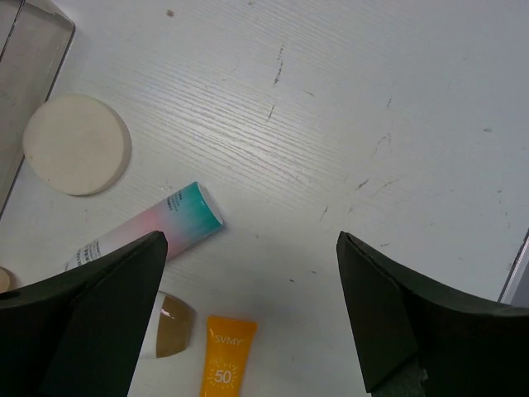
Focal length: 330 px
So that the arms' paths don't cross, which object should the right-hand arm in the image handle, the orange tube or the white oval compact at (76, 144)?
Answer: the orange tube
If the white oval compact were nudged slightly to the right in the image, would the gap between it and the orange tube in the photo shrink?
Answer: yes
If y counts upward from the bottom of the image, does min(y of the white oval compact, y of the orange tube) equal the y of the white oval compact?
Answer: no
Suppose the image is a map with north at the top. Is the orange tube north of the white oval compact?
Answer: no
